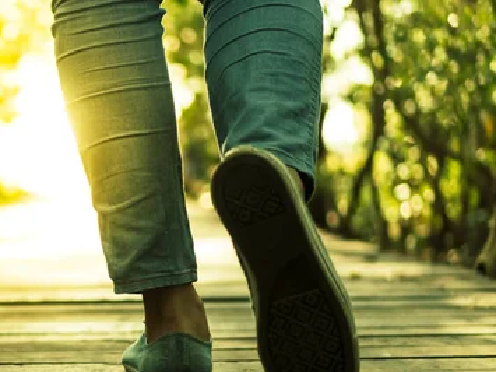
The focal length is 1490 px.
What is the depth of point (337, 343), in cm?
206.8
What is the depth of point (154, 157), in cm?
229.1
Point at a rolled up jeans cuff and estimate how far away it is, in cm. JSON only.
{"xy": [155, 281], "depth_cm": 230.4}
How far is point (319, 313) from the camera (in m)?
2.068
